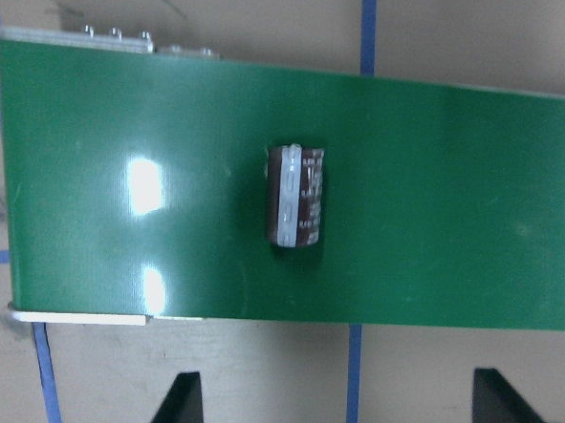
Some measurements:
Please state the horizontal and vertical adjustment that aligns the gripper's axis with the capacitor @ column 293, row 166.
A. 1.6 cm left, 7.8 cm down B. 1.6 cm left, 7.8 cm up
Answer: B
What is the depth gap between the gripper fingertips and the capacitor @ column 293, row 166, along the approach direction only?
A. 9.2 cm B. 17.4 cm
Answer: A
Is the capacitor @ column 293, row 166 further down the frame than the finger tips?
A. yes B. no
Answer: B
